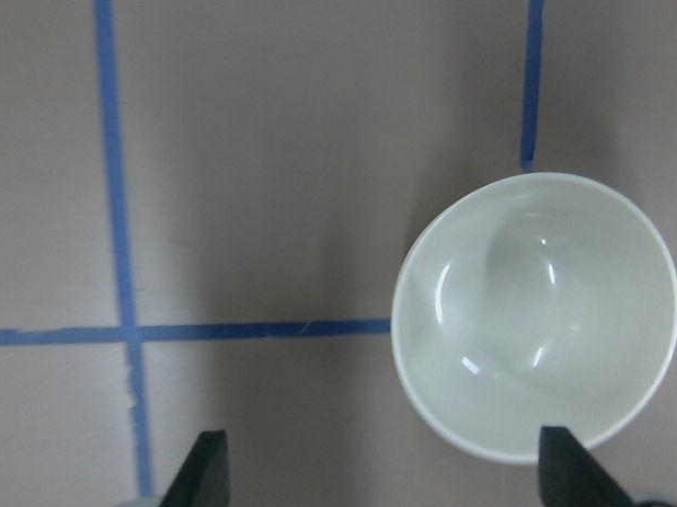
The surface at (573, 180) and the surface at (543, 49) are 10.9 cm apart.
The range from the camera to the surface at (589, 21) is 30.4 cm.
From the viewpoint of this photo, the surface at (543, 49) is 30.4 cm away.
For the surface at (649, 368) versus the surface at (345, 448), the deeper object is the surface at (345, 448).
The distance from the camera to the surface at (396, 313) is 24.5 cm.
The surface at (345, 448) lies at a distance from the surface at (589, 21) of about 30.5 cm.
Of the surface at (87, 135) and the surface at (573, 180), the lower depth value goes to the surface at (573, 180).
